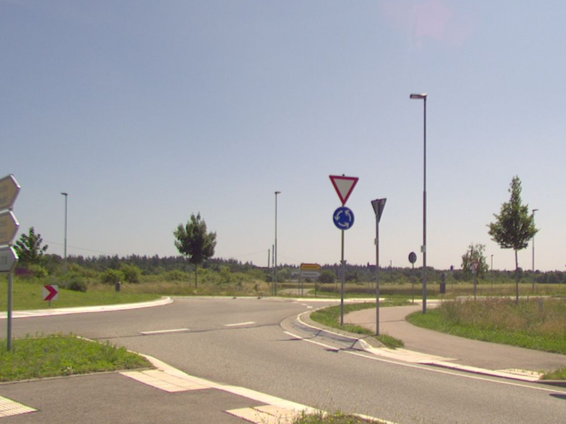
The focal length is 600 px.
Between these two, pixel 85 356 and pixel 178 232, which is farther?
pixel 178 232

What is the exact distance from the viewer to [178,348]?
12.0 metres

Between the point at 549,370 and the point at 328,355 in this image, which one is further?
the point at 328,355

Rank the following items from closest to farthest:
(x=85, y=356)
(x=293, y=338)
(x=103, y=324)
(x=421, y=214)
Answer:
(x=85, y=356)
(x=293, y=338)
(x=103, y=324)
(x=421, y=214)

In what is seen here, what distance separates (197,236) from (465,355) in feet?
143

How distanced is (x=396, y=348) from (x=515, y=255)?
541 inches

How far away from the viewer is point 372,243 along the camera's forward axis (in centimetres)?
1324

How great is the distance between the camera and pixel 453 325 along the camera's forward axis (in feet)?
56.7

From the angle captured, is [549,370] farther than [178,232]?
No

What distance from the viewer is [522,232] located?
23.6 m

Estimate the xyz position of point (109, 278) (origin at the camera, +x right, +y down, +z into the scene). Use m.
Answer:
(-19.75, 7.55, 71.14)

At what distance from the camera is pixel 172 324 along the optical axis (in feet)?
59.2

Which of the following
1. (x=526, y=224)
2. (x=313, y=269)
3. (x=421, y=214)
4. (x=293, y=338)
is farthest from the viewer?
(x=313, y=269)

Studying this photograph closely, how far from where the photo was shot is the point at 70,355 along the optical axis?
30.2ft

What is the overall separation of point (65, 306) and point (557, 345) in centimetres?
1652

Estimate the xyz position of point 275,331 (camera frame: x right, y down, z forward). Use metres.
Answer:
(-0.18, 3.08, 15.78)

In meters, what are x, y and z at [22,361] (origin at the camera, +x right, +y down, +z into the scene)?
(-3.80, 2.15, 9.10)

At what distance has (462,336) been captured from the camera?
15111 mm

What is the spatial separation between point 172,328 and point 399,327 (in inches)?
263

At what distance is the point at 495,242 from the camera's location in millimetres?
24337

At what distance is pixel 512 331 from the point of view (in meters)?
14.9

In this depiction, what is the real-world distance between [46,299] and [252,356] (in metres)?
15.7

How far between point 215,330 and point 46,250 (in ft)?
140
